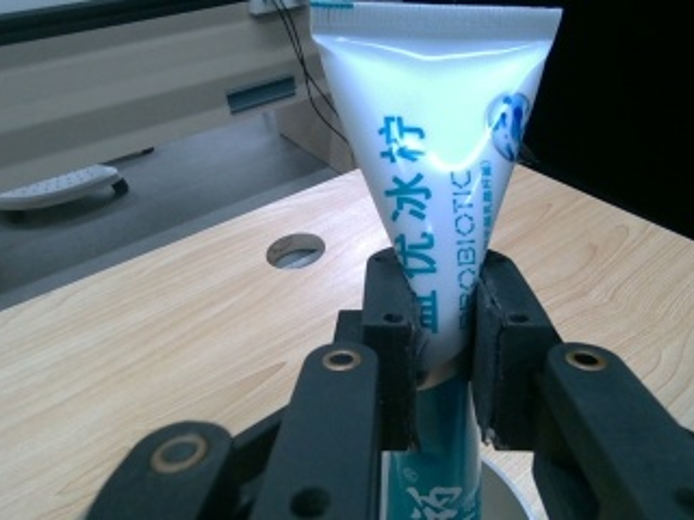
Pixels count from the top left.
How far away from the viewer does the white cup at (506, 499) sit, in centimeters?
Approx. 13.6 centimeters.
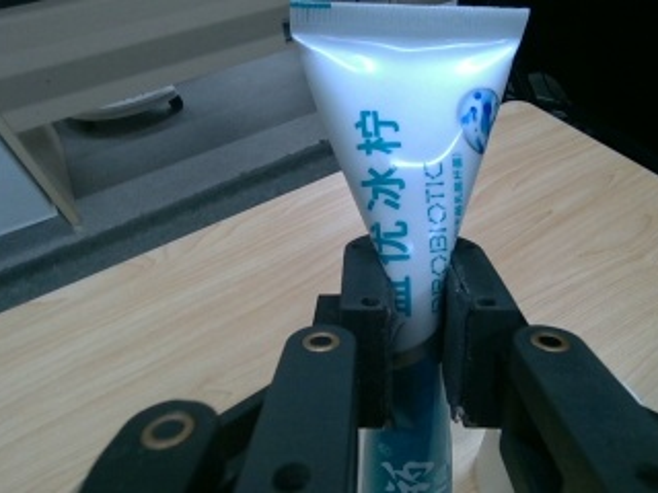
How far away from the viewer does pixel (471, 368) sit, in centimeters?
Approx. 7.8 centimeters.
